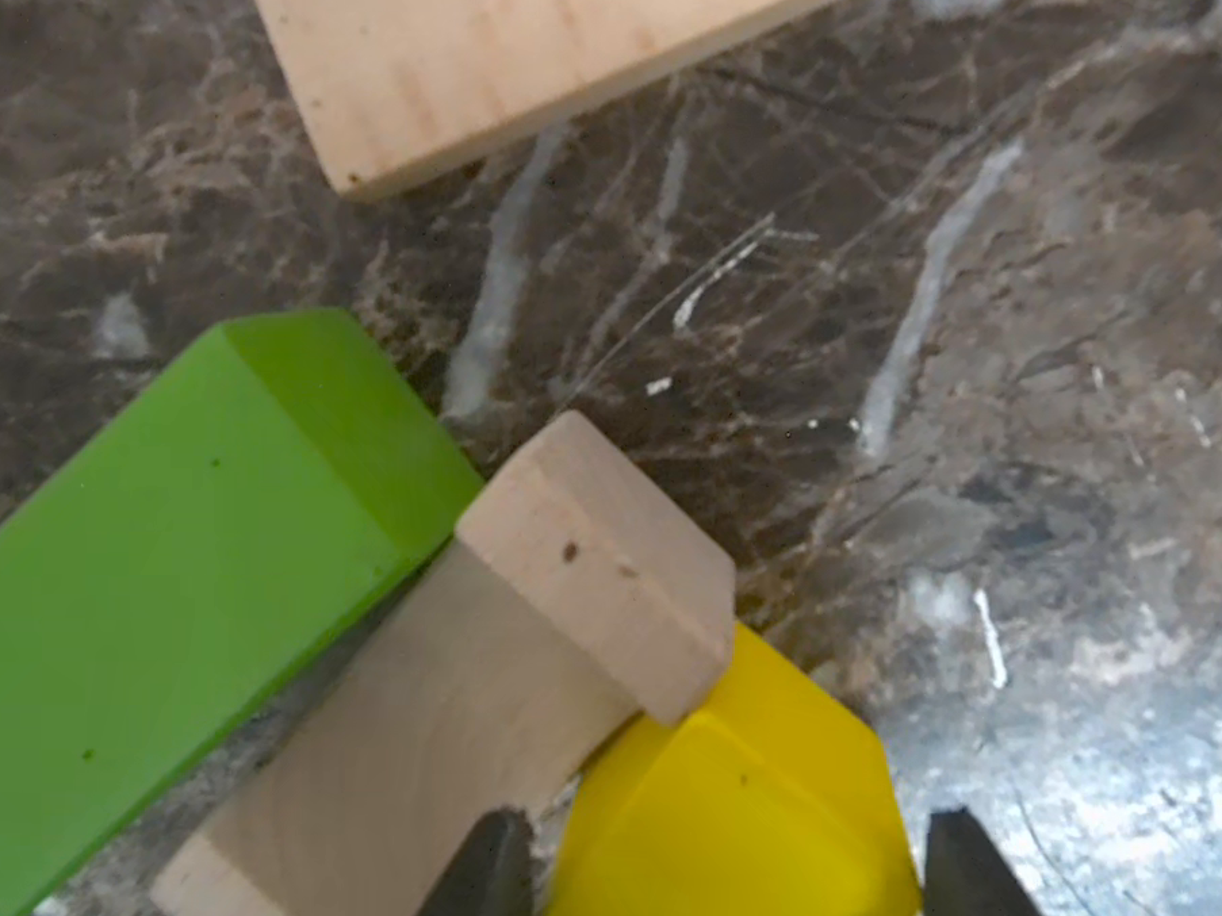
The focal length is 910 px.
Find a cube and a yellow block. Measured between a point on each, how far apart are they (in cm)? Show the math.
Cube: pixel (269, 491), depth ≈ 8.9 cm
Yellow block: pixel (730, 903), depth ≈ 9.1 cm
Gap across the image ≈ 5.9 cm
Depth gap = 9.1 − 8.9 = 0.2 cm
Distance = √(gap across the image² + depth gap²) = √(5.9² + 0.2²) = 5.9 cm
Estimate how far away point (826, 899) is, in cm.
9.1
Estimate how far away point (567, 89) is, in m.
0.10
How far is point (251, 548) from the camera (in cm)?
8.9
